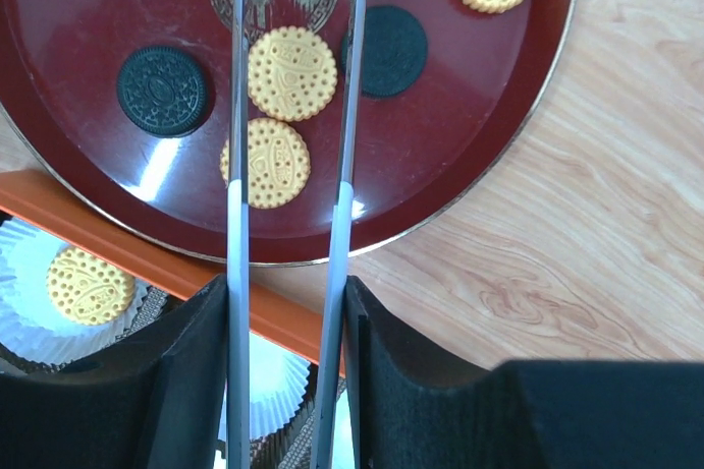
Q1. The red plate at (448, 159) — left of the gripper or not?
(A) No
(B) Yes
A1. A

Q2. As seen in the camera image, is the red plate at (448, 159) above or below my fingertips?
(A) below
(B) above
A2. B

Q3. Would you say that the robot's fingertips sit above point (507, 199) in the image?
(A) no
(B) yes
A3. A

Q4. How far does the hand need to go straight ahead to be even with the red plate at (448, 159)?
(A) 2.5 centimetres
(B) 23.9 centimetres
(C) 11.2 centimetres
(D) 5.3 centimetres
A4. C

